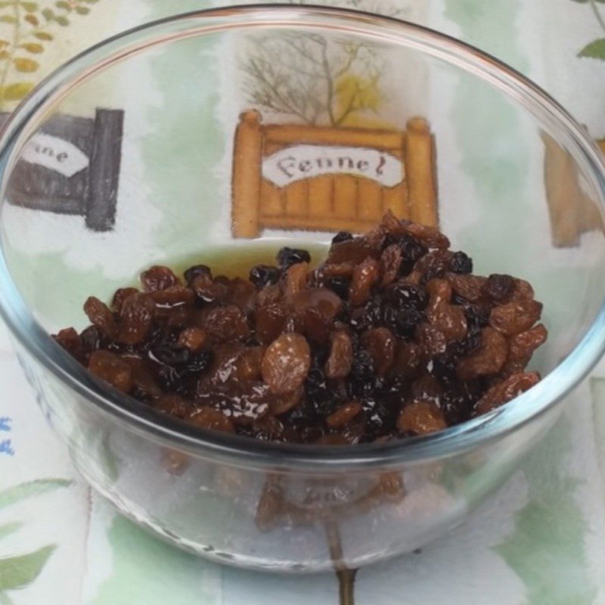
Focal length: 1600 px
(1) How long would the raisin near (507, 391) be if I held it up to a ruler (centimetres)? No need to be exact.
Solution: approx. 2 centimetres
(2) How long is the dried fruit mixture (centimetres)? No need to be exact.
Solution: approx. 14 centimetres
(3) What's the camera's distance to the dried fruit mixture (centimetres)? No need to be exact.
Solution: approx. 45 centimetres
